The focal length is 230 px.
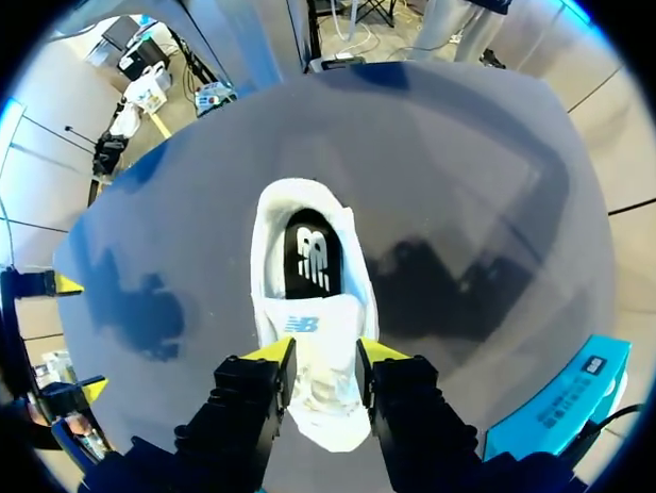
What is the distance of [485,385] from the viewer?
216 mm

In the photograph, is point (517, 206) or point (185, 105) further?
point (185, 105)

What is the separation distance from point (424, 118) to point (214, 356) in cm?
43.8

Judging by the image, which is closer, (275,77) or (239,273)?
(239,273)

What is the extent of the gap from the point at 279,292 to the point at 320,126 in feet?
0.72

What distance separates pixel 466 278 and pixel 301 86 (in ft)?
1.17

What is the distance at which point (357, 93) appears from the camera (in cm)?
27.4

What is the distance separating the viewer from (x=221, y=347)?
0.808 ft

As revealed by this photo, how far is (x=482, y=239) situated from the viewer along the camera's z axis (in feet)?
0.79

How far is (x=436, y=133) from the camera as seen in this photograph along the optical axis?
0.26 m

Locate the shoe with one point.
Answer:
(308, 204)

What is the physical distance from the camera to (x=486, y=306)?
0.757 feet

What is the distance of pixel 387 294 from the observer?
24.2 cm

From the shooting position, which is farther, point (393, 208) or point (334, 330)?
point (393, 208)

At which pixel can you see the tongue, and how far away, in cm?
(304, 325), 15.9 cm

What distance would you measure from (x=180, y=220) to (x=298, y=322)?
237 millimetres

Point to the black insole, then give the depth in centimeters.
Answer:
(309, 252), 20.8 centimeters

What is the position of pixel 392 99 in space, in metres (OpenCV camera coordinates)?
(0.095, -0.216, 0.269)

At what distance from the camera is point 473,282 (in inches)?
9.28

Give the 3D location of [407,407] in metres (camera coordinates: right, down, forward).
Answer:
(0.028, 0.055, 0.059)
